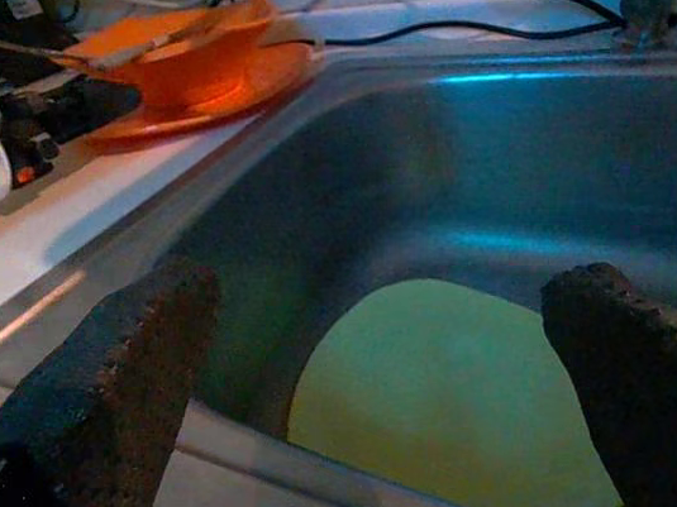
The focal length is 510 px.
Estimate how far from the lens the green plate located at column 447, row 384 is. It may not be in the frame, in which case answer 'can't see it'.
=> Depth: 34.3 centimetres.
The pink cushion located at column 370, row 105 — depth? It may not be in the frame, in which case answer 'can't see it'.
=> can't see it
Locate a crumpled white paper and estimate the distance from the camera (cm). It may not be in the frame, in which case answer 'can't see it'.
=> can't see it
